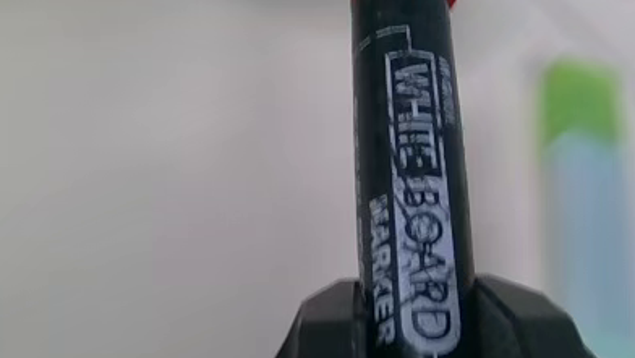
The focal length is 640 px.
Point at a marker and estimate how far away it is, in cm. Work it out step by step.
Pixel: (409, 196)
Endpoints: (357, 218), (467, 212)
Apparent span = sqrt((467 - 357)^2 + (218 - 212)^2) = 110 px
Actual span ≈ 1.6 cm
Depth = focal length * actual span / apparent span = 640 * 1.6 / 110 = 9.3 cm
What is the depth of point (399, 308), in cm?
8.4
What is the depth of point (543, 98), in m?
0.23
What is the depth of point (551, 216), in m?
0.20
